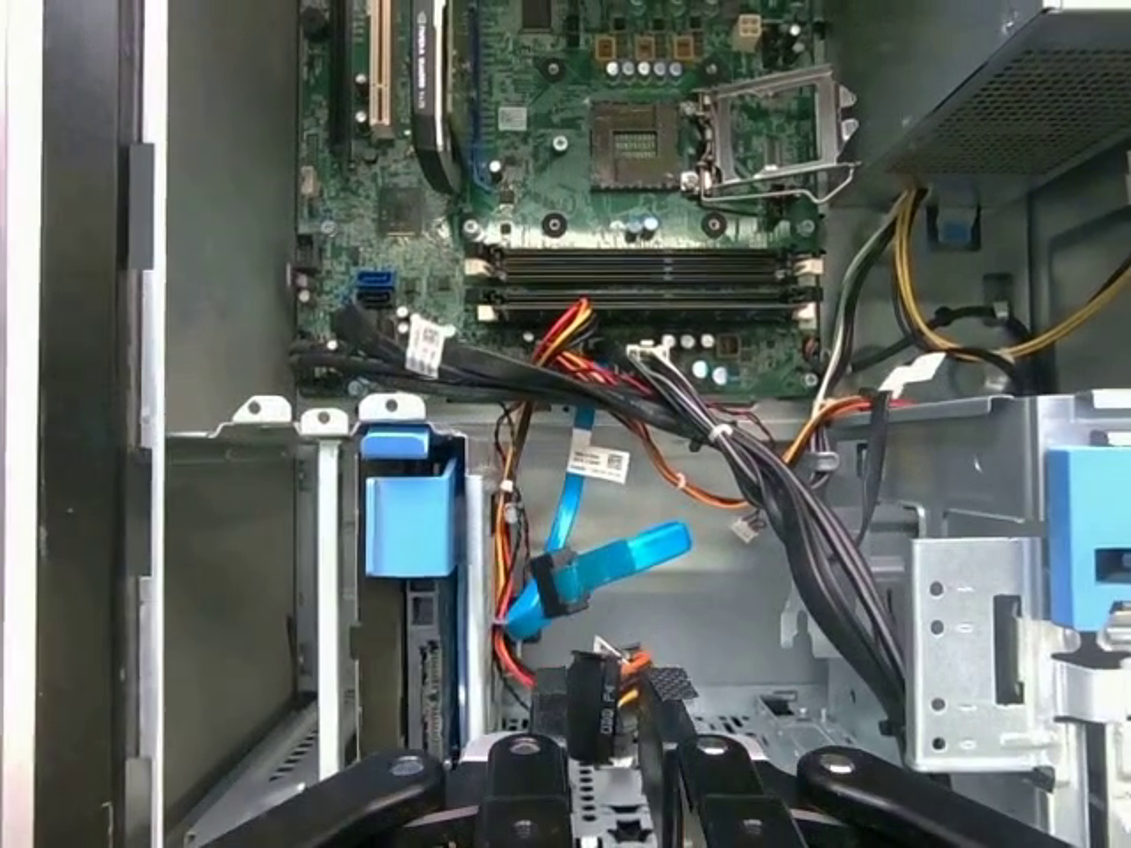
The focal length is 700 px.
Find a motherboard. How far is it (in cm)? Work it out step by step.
Location: (513, 159)
Opposite edges: (299, 190), (816, 200)
Span in the image = √((816 − 299)² + (200 − 190)²) = 517 px
Physical span ≈ 24.1 cm
Distance from the camera = focal length × physical span / span in the image = 700 × 24.1 / 517 = 32.6 cm
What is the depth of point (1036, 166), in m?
0.29
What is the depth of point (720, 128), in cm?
32.3
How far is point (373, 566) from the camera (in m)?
0.18
